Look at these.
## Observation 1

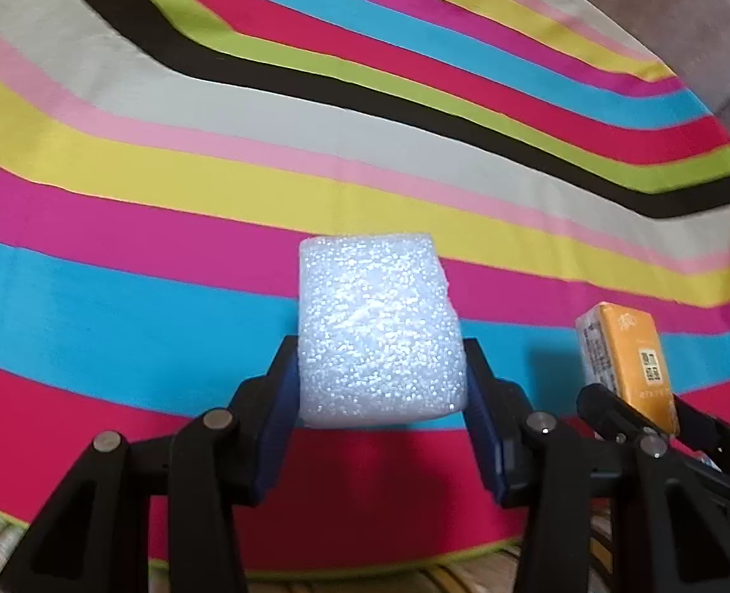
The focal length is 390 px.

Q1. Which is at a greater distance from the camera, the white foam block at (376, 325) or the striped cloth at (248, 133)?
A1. Comparing how far the white foam block at (376, 325) and the striped cloth at (248, 133) are from the camera, the farther is the striped cloth.

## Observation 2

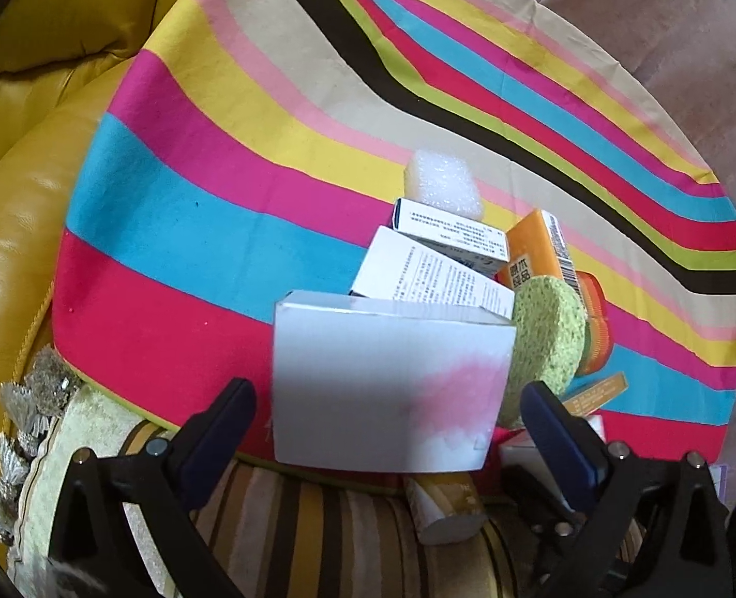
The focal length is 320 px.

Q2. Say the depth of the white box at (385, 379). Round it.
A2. The white box at (385, 379) appears at a camera distance of 11 centimetres.

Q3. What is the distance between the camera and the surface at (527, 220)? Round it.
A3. The depth of the surface at (527, 220) is 17 centimetres.

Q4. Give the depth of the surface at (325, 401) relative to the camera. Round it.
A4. The surface at (325, 401) has a depth from the camera of 10 centimetres.

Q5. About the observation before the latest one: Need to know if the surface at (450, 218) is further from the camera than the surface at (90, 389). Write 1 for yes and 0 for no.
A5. 1

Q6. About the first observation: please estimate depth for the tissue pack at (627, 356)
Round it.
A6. The distance from the camera to the tissue pack at (627, 356) comes out to 15 centimetres.

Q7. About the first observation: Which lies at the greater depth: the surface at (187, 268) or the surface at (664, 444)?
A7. Comparing how far the surface at (187, 268) and the surface at (664, 444) are from the camera, the farther is the surface at (187, 268).

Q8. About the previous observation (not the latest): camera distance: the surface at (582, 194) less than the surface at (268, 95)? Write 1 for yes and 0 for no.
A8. 0

